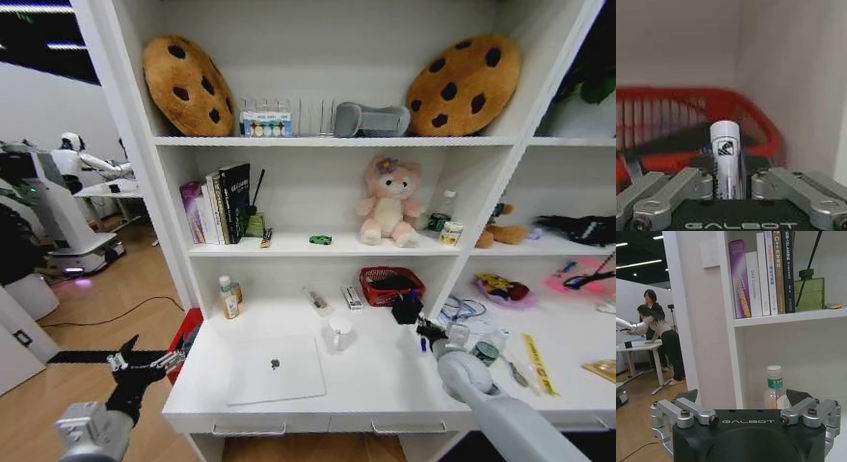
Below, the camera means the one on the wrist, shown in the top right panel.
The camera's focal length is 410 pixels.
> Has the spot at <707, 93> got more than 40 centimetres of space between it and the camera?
yes
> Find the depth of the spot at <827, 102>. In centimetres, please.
Roughly 30.3 centimetres from the viewpoint.
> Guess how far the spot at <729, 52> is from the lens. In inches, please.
Estimated at 19.5 inches.
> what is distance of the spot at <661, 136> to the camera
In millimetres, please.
474 millimetres.
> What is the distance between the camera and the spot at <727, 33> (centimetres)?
Somewhere near 48.6 centimetres.
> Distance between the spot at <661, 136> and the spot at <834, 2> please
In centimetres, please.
Just about 26.6 centimetres.
